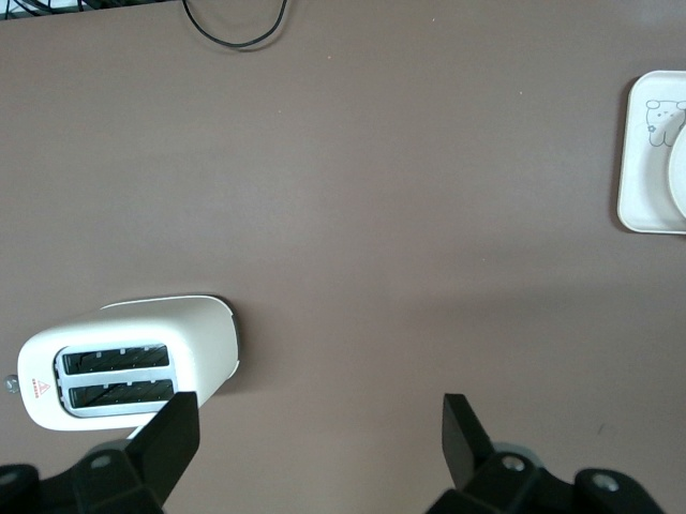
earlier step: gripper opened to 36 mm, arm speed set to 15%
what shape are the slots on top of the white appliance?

long, narrow rectangles

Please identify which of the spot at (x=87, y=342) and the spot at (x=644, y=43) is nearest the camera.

The nearer one is the spot at (x=87, y=342).

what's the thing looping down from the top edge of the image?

a black cable

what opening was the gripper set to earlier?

36 mm

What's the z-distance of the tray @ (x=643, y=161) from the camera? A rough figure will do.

Close to 23 in.

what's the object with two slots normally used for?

toasting bread

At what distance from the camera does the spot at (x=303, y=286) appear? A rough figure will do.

Depth: 25 in.

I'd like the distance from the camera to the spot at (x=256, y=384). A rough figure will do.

The spot at (x=256, y=384) sits about 25 in away.

